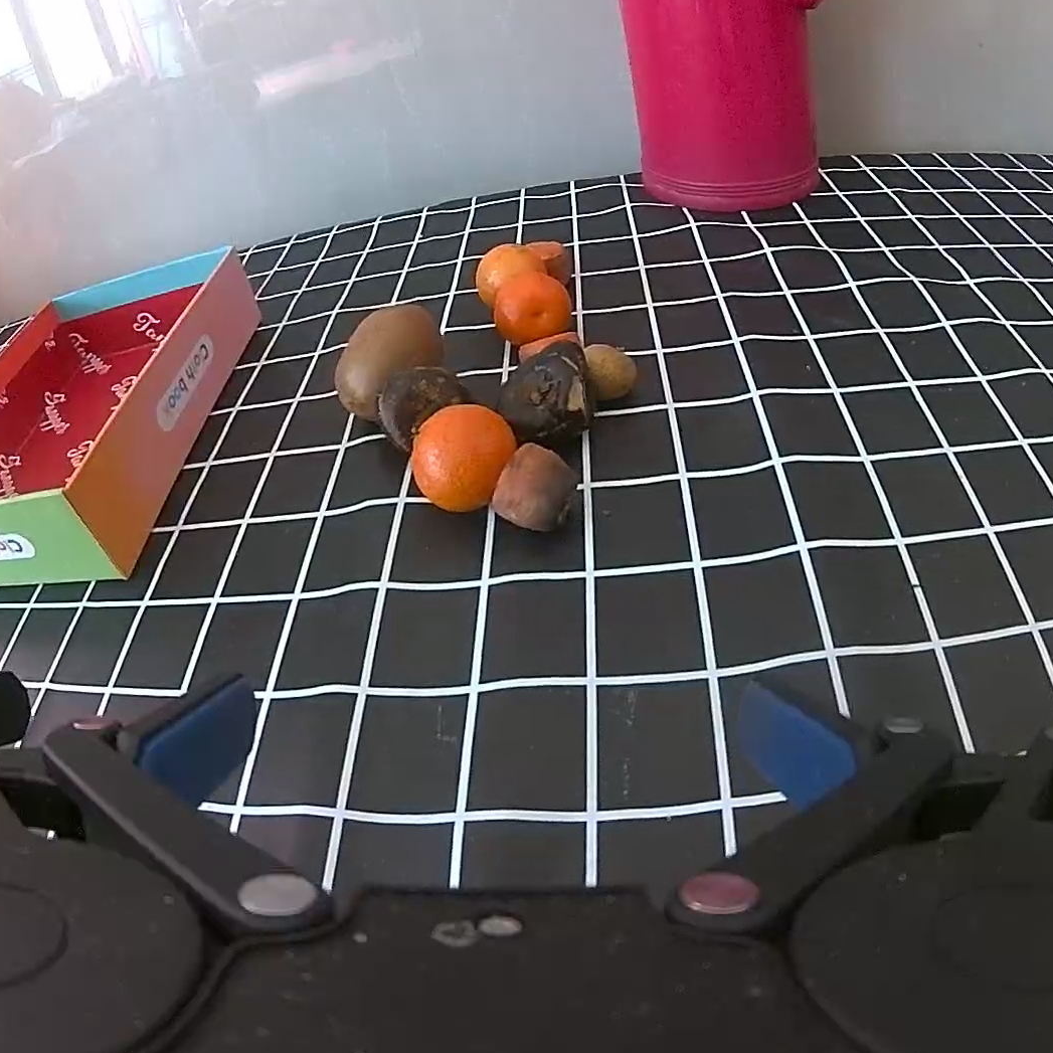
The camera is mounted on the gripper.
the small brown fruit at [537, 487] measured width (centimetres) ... 2.9
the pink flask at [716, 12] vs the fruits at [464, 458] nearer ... fruits
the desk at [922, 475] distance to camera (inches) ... 10.5
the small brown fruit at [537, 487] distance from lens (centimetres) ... 27.3
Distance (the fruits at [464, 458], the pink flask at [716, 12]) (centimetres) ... 34.0
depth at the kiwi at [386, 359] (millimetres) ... 335
